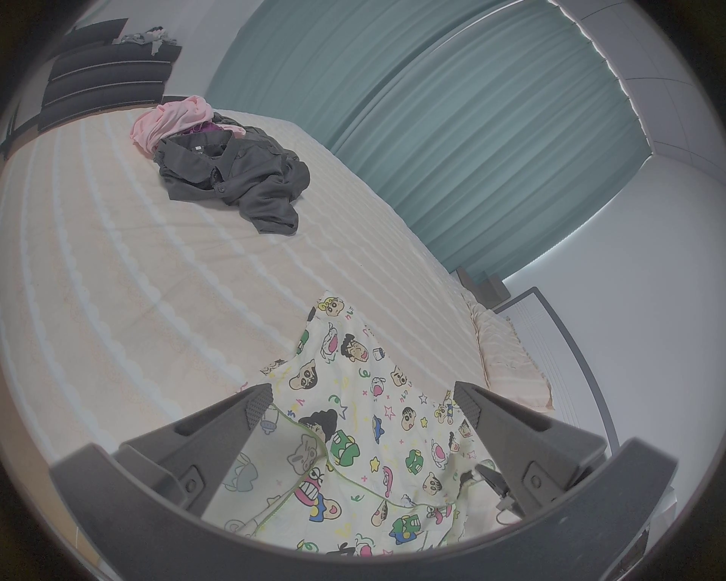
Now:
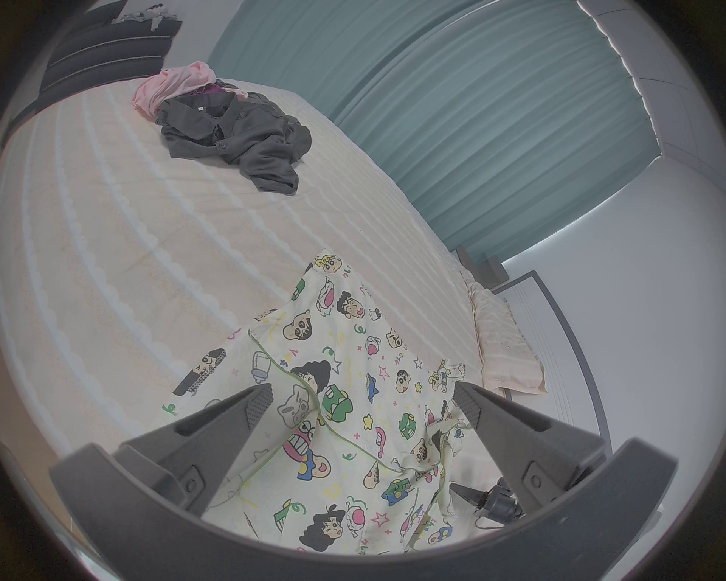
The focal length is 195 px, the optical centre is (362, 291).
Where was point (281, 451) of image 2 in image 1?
[293, 497]
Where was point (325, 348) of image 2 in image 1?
[331, 397]
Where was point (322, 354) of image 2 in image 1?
[328, 402]
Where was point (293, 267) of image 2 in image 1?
[296, 313]
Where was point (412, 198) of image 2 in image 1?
[411, 222]
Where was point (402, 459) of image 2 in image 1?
[412, 494]
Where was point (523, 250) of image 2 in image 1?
[523, 266]
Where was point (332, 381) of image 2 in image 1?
[339, 427]
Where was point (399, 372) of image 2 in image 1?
[405, 410]
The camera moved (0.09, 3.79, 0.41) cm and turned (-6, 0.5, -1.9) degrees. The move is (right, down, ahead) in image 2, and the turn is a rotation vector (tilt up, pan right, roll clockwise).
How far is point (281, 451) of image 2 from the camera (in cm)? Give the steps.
In image 1: (293, 497)
Lens distortion: too large to triangulate
Depth by eye: about 16.1 cm
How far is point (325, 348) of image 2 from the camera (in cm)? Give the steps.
In image 1: (331, 397)
Lens distortion: too large to triangulate
Depth by eye: about 25.7 cm
